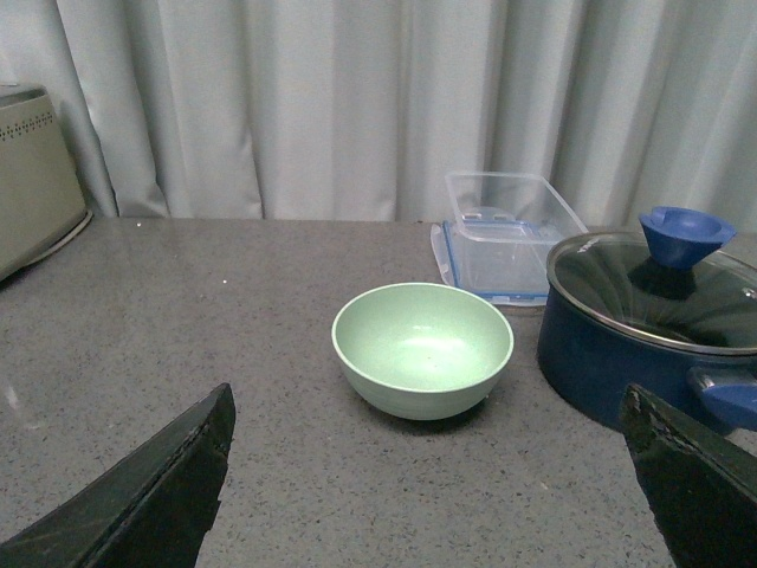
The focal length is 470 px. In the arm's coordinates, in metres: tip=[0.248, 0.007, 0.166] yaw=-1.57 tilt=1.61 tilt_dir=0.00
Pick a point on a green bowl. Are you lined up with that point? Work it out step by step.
Green bowl: at (422, 343)
Spot straight below the gripper: below the picture
Offset right in the picture ≈ 0.028 m
Offset up in the picture ≈ 0.272 m
Picture right, in the arm's axes = (cos(yaw), sin(yaw)) = (cos(-1.57), sin(-1.57)) = (0.001, -1.000)
Picture up, in the arm's axes = (-sin(yaw), cos(yaw)) = (1.000, 0.001)
Move = offset right * picture right + offset up * picture up = 0.028 * (0.001, -1.000) + 0.272 * (1.000, 0.001) = (0.272, -0.028) m
New position = tip + move = (0.248, 0.007) + (0.272, -0.028) = (0.520, -0.021) m
Distance to move = sqrt(0.272^2 + (-0.028)^2) = 0.273 m
Lined up (within 0.02 m)? 0.273 >= 0.02, so no
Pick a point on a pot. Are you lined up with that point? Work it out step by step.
Pot: at (614, 343)
Spot straight below the gripper: below the picture
Offset right in the picture ≈ 0.150 m
Offset up in the picture ≈ 0.188 m
Picture right, in the arm's axes = (cos(yaw), sin(yaw)) = (cos(-1.57), sin(-1.57)) = (0.001, -1.000)
Picture up, in the arm's axes = (-sin(yaw), cos(yaw)) = (1.000, 0.001)
Move = offset right * picture right + offset up * picture up = 0.150 * (0.001, -1.000) + 0.188 * (1.000, 0.001) = (0.188, -0.150) m
New position = tip + move = (0.248, 0.007) + (0.188, -0.150) = (0.436, -0.143) m
Distance to move = sqrt(0.188^2 + (-0.150)^2) = 0.241 m
Lined up (within 0.02 m)? 0.241 >= 0.02, so no
